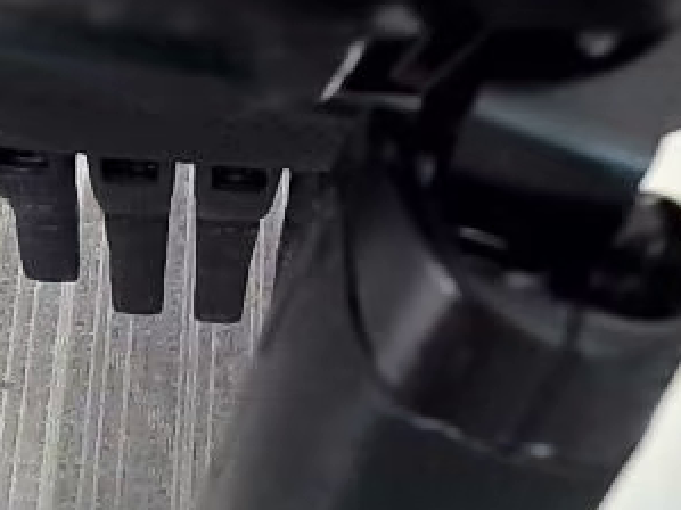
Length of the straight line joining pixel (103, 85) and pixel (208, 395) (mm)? 602mm
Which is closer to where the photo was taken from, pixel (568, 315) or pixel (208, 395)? pixel (568, 315)
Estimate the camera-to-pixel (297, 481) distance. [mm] 59mm
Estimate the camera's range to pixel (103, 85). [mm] 60mm
